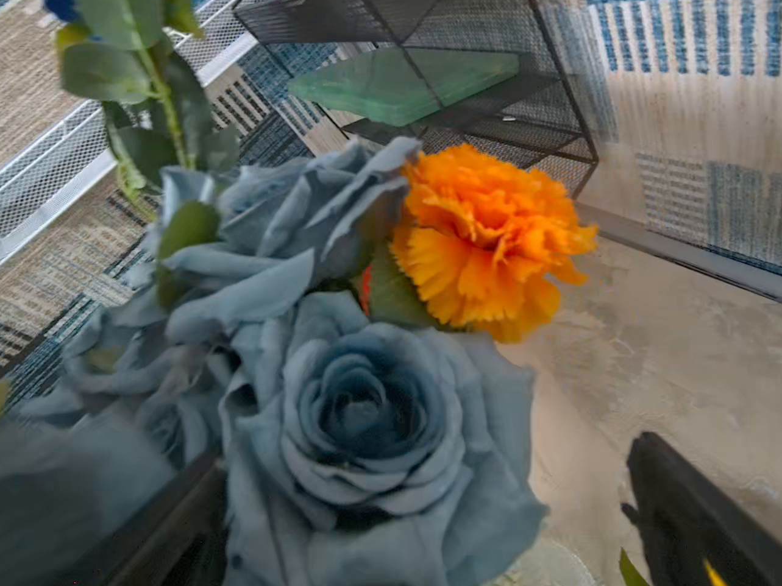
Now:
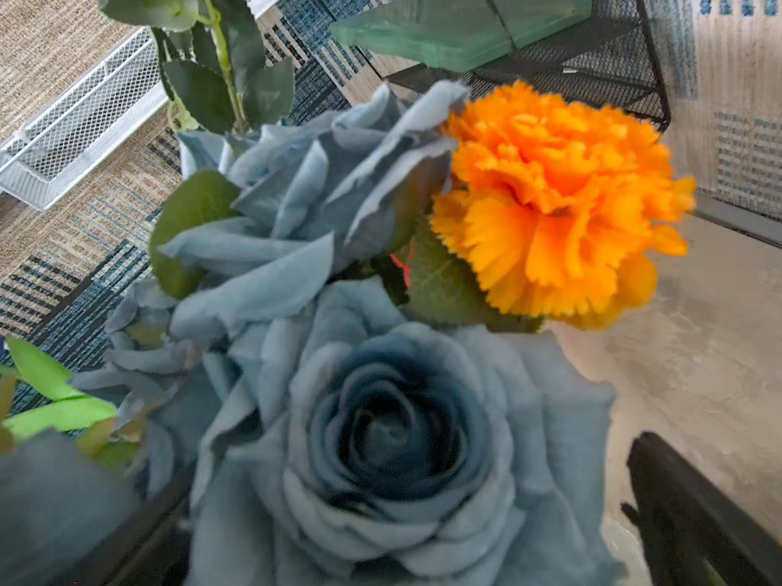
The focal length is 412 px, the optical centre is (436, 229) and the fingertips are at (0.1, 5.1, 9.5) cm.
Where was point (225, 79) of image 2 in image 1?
[175, 143]
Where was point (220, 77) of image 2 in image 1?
[171, 142]
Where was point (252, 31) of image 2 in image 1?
[203, 101]
